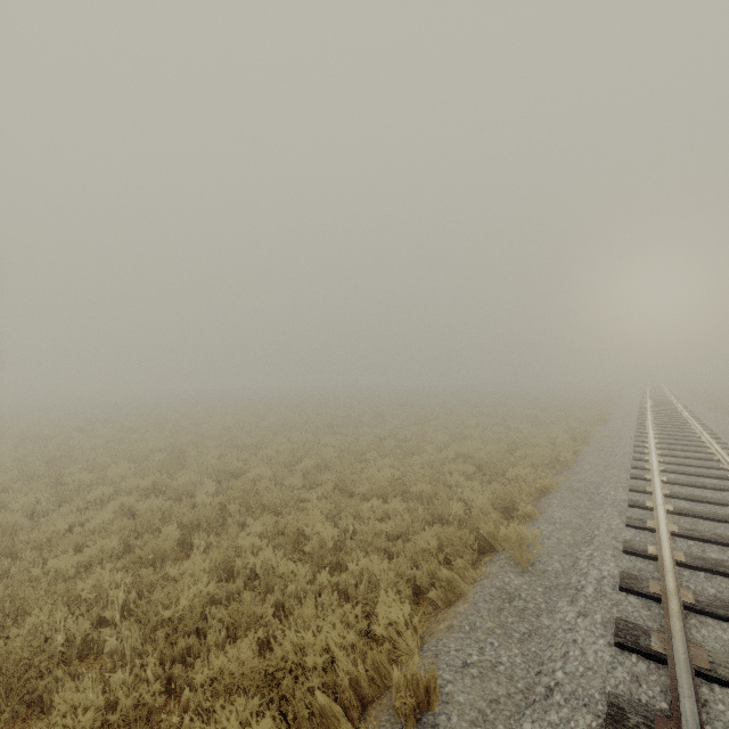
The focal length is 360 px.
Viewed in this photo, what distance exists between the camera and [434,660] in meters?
3.54

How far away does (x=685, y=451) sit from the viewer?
444 inches

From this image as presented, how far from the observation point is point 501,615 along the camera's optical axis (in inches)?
162

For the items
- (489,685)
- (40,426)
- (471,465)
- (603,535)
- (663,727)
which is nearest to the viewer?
(663,727)

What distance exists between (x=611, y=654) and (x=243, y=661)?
3486 millimetres

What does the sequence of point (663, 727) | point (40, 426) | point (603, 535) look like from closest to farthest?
point (663, 727)
point (603, 535)
point (40, 426)

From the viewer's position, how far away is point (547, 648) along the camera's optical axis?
3.61m

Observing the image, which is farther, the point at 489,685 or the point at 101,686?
the point at 101,686

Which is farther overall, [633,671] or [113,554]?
[113,554]

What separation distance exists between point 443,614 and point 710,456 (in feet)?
36.3

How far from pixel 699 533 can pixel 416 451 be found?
767 centimetres

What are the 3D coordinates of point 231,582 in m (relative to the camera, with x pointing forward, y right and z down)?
(5.45, -1.98, 3.26)

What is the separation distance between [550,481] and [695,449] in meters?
6.67

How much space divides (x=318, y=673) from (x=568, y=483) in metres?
7.50

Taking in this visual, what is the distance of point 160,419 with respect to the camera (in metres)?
20.5

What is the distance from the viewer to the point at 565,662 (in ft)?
10.9

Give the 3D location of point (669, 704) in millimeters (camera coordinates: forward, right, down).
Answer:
(2854, 2385, 2662)

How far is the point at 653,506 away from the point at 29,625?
9497 millimetres

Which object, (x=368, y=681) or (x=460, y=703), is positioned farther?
(x=368, y=681)

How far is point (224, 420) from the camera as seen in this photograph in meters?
21.5

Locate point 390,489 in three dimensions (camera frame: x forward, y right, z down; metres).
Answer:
(8.64, 0.61, 2.96)

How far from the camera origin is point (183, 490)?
347 inches
